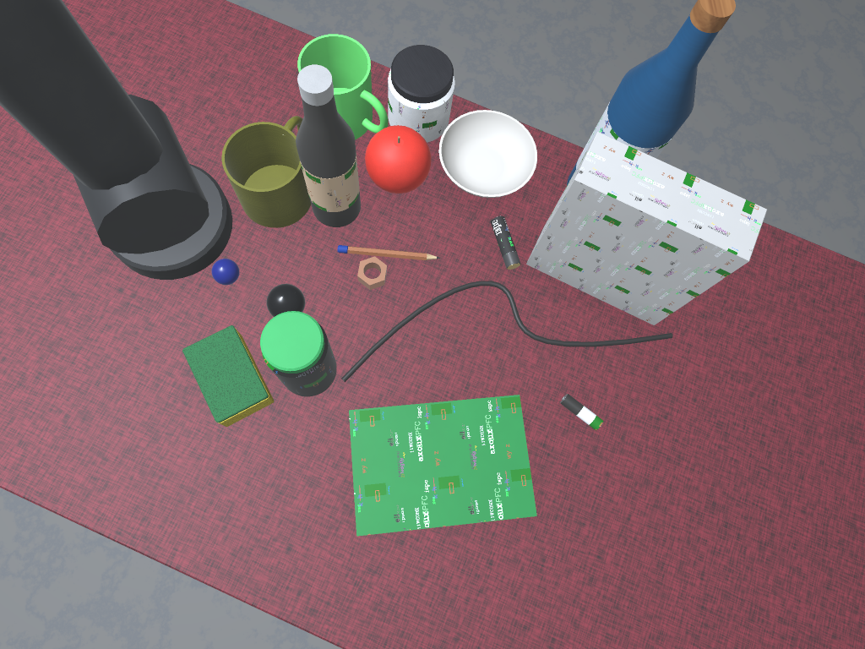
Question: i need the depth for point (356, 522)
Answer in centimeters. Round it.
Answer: Roughly 63 centimetres from the viewpoint.

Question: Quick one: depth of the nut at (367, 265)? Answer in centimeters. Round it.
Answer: 71 centimetres, roughly.

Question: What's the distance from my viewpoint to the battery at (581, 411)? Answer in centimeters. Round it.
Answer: Roughly 67 centimetres.

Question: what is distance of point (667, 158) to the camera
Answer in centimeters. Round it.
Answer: The depth is 180 centimetres.

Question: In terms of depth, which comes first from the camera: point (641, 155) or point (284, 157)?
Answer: I'd say point (641, 155).

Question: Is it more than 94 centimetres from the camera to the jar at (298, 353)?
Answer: no

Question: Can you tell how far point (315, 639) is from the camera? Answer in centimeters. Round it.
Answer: Approximately 136 centimetres.

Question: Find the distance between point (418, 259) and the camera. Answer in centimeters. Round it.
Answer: Around 72 centimetres.

